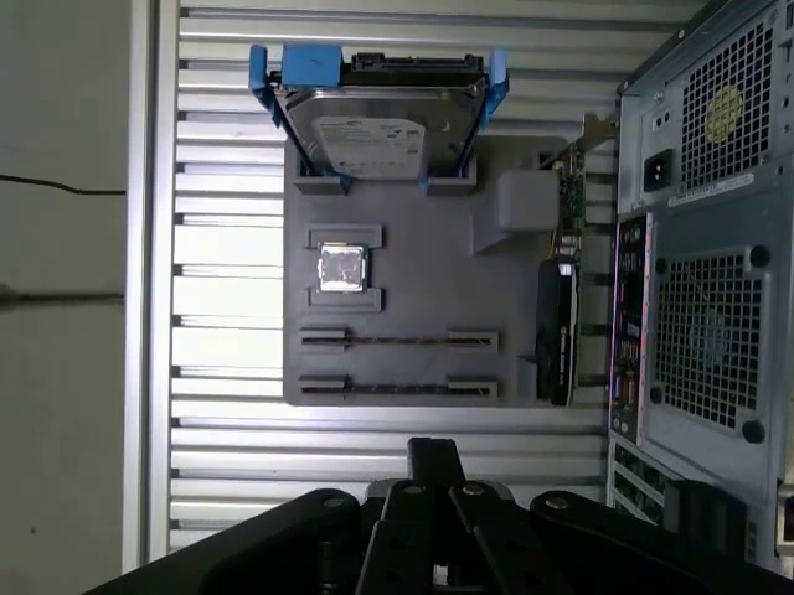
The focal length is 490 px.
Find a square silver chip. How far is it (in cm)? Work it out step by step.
Location: (343, 260)
Endpoints: (318, 268), (366, 268)
Size in the image = 366 − 318 = 48 px
Real size ≈ 3.5 cm
Depth = focal length × real size / size in the image = 490 × 3.5 / 48 = 35.7 cm
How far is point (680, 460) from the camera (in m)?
0.280
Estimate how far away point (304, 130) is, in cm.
26.7
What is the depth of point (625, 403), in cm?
34.4
